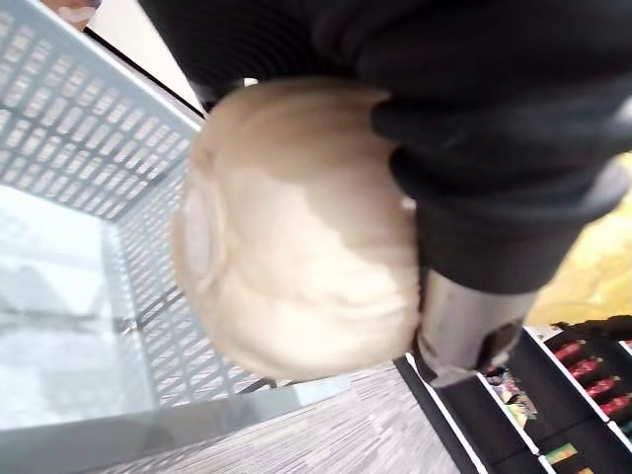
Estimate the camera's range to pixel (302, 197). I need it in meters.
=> approximately 0.073 m
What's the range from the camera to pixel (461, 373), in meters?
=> approximately 0.089 m
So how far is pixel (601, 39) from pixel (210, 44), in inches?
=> approximately 3.2 in
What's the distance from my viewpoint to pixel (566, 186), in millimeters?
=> approximately 54 mm
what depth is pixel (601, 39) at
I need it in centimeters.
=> approximately 4.0 cm
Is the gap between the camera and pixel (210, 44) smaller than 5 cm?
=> no
